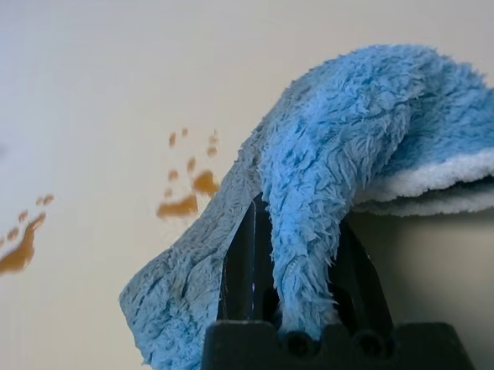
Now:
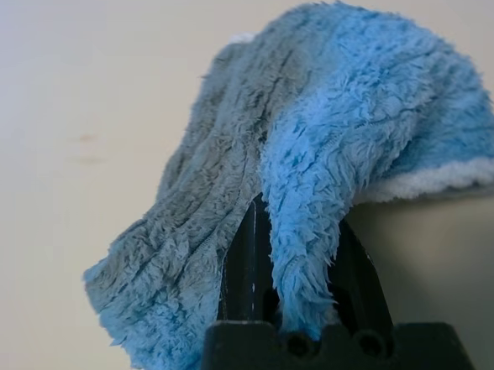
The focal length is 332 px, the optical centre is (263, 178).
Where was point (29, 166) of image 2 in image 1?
[105, 207]
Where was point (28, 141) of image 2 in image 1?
[104, 188]
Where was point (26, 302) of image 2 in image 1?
[107, 317]
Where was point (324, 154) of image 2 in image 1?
moved
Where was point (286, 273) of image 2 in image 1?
moved
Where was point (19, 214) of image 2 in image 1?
[98, 246]
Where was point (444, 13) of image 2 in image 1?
[439, 40]
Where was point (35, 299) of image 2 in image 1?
[114, 313]
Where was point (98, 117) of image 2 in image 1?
[160, 162]
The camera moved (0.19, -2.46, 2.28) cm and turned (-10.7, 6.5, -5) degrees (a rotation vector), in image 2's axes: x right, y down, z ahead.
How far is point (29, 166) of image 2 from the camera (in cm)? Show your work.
In image 1: (105, 207)
Lens distortion: small
Corrected for the turn = (105, 207) rotated by (10.7, -6.5, 5) degrees = (56, 128)
Shift in y = 128 - 166 = -38 px
Pixels from centre = 128 - 178 = -50 px
Depth = (focal length * move down - pixels from centre * move ahead) / shift = (332 * (-2.46) - (-50) * 2.28) / (-38) = (-816.72 - (-114)) / (-38) = -702.72 / (-38) = 18.5 cm
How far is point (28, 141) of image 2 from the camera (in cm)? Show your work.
In image 1: (104, 188)
Lens distortion: small
Corrected for the turn = (104, 188) rotated by (10.7, -6.5, 5) degrees = (54, 107)
Shift in y = 107 - 141 = -34 px
Pixels from centre = 107 - 178 = -71 px
Depth = (focal length * move down - pixels from centre * move ahead) / shift = (332 * (-2.46) - (-71) * 2.28) / (-34) = (-816.72 - (-161.88)) / (-34) = -654.84 / (-34) = 19.3 cm
